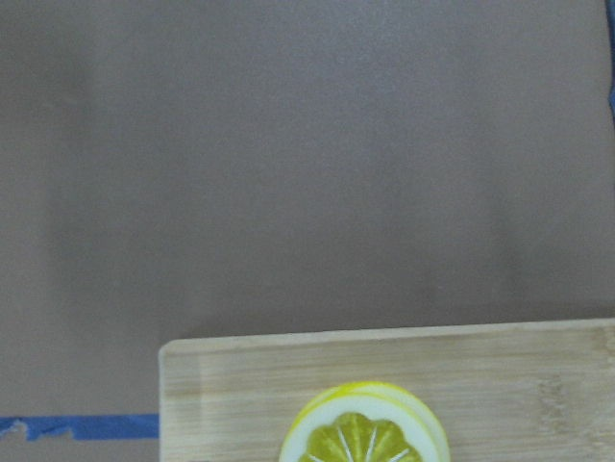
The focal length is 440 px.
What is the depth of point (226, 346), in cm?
18.2
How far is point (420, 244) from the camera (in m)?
0.200
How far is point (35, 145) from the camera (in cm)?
20.0
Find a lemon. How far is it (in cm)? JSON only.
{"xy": [361, 421], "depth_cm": 15.2}
